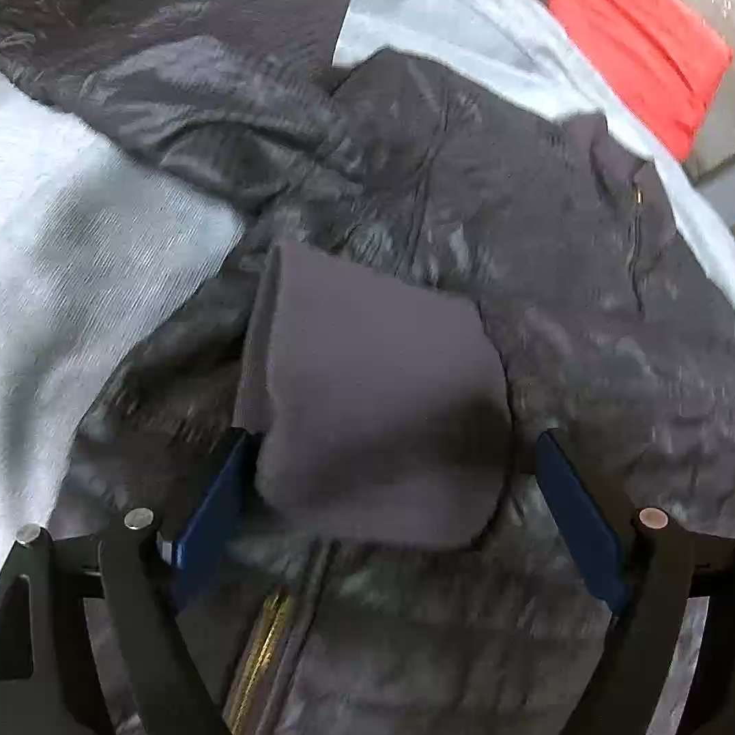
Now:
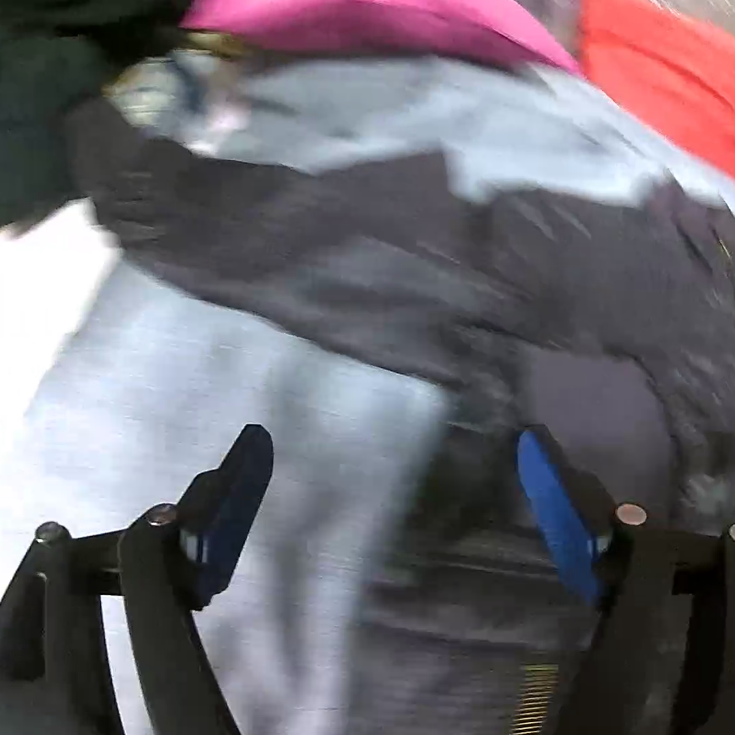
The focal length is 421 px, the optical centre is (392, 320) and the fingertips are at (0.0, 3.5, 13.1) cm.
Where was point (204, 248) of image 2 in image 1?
[63, 52]
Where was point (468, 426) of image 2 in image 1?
[245, 262]
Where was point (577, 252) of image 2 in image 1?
[466, 134]
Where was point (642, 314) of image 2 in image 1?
[526, 218]
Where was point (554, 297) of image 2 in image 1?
[424, 163]
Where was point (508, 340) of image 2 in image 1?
[328, 174]
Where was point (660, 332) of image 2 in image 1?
[542, 241]
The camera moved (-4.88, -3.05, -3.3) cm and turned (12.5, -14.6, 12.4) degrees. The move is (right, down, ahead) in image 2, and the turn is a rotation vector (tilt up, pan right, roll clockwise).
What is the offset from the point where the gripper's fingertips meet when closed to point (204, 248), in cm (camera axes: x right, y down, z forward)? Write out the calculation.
Match in image 1: (63, 52)
Lens distortion: too large to triangulate
Depth by eye ~ 25.7 cm
Right of the camera ~ -12.5 cm
Down from the camera ~ -4.8 cm
From the fingertips = (right, down, depth) - fingertips = (-12.5, -4.8, 25.7) - (0.0, 3.5, 13.1) = (-12.5, -8.3, 12.6) cm
Is that point where the fingertips would close? no
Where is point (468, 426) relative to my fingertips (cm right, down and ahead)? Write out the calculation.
Match in image 1: (245, 262)
Lens distortion: small
With the camera's turn undone = (245, 262) rotated by (-12.5, 14.6, -12.4) degrees = (359, 375)
Shift in x = 359 - 468 = -109 px
Pixels from centre = 359 - 392 = -33 px
Depth = (focal length * move right - pixels from centre * move ahead) / shift = (421 * (-4.88) - (-33) * (-3.3)) / (-109) = (-2054.48 - 108.9) / (-109) = -2163.38 / (-109) = 19.8 cm
Right of the camera ~ 3.7 cm
Down from the camera ~ 5.2 cm
From the fingertips = (right, down, depth) - fingertips = (3.7, 5.2, 19.8) - (0.0, 3.5, 13.1) = (3.7, 1.7, 6.7) cm
Is that point where the fingertips would close? no
